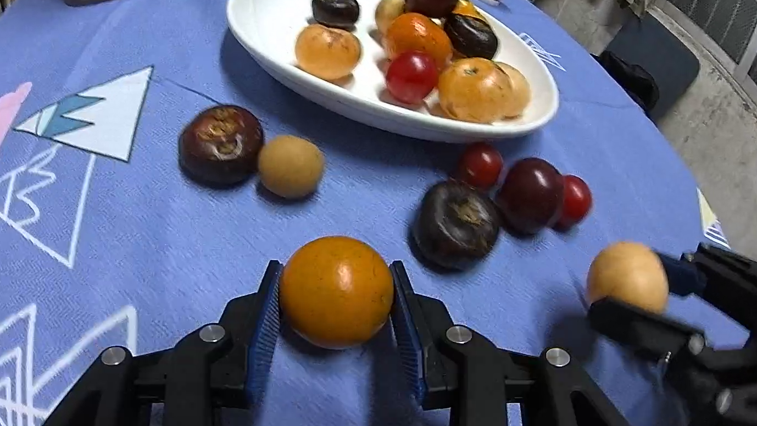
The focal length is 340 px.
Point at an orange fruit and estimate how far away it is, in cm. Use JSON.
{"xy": [337, 292], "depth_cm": 9.3}
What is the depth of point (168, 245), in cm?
12.8
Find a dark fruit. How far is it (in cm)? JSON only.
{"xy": [221, 144], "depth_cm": 14.2}
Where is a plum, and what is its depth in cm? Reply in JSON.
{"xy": [530, 195], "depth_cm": 14.7}
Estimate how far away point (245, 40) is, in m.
0.17
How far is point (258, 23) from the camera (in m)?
0.22
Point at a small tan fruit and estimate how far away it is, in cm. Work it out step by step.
Position in the image: (290, 166)
Edges: (258, 158), (322, 177)
Apparent size = √((322 - 258)² + (177 - 158)²) = 67 px
True size ≈ 2.9 cm
Distance from the camera = focal length × true size / apparent size = 340 × 2.9 / 67 = 14.7 cm
